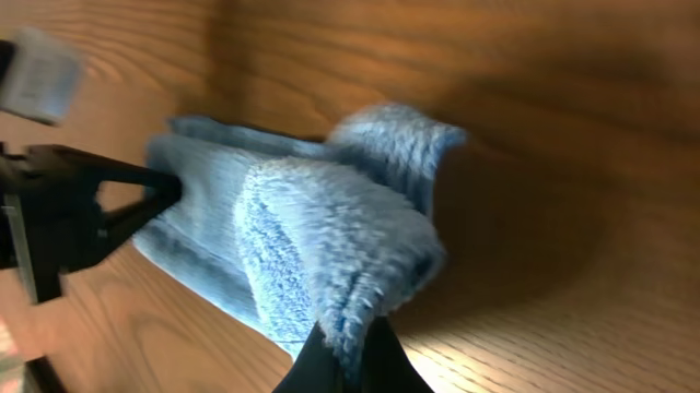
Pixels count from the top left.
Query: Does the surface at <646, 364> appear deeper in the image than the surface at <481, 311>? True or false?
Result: false
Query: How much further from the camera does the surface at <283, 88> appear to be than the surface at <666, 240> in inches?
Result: roughly 3.8 inches
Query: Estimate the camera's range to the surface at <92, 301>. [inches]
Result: roughly 15.2 inches
